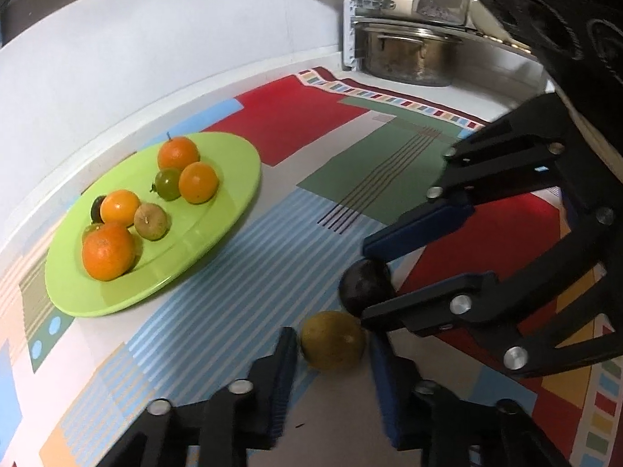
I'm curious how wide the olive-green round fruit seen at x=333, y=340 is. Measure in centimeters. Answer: 2.7 centimeters.
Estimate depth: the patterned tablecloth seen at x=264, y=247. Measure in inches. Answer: 6.6 inches.
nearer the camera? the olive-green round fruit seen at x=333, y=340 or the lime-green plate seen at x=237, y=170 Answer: The olive-green round fruit.
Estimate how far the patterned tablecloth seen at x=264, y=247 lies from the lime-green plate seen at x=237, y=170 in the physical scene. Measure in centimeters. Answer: 7.8 centimeters.
